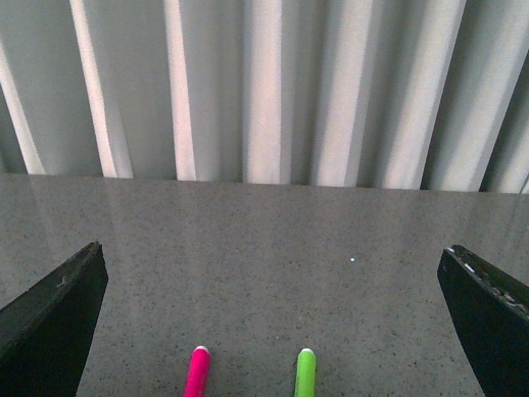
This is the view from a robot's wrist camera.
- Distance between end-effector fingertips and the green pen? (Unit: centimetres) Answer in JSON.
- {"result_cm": 30.0}
